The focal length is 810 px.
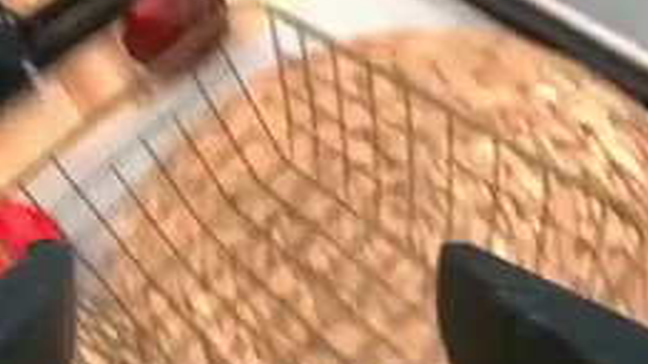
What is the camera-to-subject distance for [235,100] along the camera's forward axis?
0.632m

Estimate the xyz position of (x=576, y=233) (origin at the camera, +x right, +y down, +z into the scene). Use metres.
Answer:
(0.144, 0.029, 0.502)

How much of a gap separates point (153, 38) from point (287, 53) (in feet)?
0.363

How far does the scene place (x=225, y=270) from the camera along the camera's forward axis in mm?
539

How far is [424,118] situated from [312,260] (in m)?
0.131

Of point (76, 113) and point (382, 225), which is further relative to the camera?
point (76, 113)

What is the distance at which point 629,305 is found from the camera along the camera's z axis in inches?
18.48

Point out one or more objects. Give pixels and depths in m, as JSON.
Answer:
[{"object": "basket", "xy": [400, 255], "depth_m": 0.517}]

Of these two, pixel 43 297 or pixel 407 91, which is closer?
pixel 43 297

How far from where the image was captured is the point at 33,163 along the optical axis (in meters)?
0.660

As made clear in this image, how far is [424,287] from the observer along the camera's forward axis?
501mm

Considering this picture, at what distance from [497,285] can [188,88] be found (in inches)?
23.40

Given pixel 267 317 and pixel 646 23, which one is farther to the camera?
pixel 646 23

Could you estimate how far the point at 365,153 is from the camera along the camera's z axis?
0.572m

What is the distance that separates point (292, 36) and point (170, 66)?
0.107 metres

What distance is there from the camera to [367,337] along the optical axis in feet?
1.609

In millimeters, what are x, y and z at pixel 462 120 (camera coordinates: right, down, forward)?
(91, -42, 568)

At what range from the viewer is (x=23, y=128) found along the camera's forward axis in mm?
689
